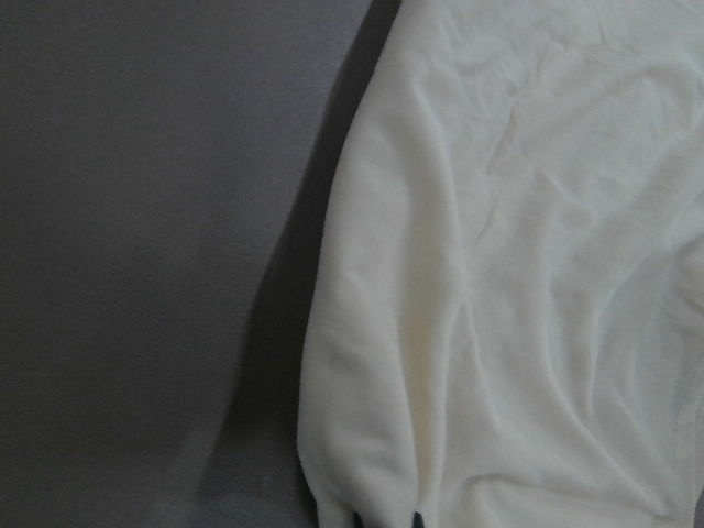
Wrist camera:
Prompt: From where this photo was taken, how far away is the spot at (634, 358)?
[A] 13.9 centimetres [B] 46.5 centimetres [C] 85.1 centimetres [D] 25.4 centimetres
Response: [D] 25.4 centimetres

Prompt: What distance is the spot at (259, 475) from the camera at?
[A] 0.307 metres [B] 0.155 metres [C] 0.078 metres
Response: [B] 0.155 metres

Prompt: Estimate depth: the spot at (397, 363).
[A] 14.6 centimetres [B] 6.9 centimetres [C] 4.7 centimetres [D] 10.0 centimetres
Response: [A] 14.6 centimetres

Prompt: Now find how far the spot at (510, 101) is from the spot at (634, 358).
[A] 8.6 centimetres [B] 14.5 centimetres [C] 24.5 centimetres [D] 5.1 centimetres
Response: [B] 14.5 centimetres

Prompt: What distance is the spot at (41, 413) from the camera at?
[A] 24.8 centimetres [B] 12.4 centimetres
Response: [B] 12.4 centimetres

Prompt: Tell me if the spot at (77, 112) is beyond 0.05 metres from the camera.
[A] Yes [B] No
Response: [A] Yes

